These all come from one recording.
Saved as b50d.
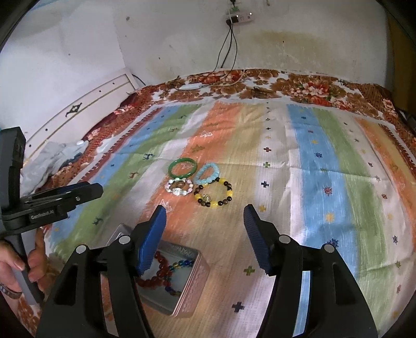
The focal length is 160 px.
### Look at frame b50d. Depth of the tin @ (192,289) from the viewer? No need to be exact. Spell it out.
Fifteen centimetres.

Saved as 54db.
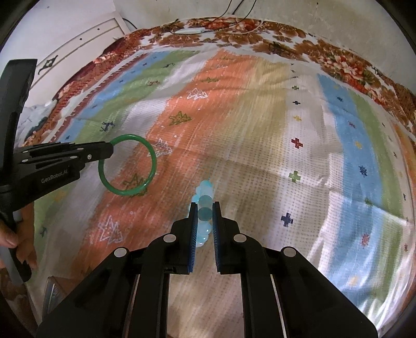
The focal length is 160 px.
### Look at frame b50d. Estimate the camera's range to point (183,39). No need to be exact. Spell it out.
Eighty-one centimetres.

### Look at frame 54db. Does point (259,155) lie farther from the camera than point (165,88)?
Nope.

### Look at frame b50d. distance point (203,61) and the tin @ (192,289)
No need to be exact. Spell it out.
One hundred seventeen centimetres.

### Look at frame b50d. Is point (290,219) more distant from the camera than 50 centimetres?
Nope.

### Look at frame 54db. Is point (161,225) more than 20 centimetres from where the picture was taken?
Nope.

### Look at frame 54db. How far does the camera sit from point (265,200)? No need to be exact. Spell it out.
Seventeen centimetres.

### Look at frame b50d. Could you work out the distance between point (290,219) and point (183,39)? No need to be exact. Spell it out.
One hundred eighteen centimetres.

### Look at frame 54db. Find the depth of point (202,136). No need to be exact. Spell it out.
Twenty-three centimetres.

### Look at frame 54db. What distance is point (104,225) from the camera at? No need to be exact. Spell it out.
Seventeen centimetres.

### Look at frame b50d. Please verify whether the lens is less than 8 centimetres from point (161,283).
Nope.

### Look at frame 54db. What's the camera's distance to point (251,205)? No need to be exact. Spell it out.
Seventeen centimetres.

